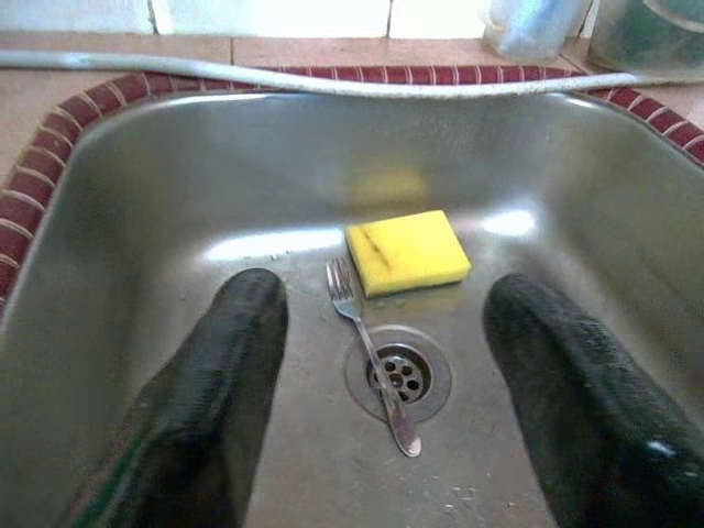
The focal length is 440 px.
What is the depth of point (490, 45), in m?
0.37
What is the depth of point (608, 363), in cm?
6.5
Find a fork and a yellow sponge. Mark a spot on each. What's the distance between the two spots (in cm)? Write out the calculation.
Fork: at (348, 307), depth ~ 36.7 cm
Yellow sponge: at (409, 252), depth ~ 38.1 cm
Difference in the image plane ~ 7.0 cm
Depth difference = 38.1 - 36.7 = 1.4 cm
Total distance = sqrt(difference in the image plane**2 + depth difference**2) = sqrt(7.0**2 + 1.4**2) = 7.1 cm
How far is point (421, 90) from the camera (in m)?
0.32
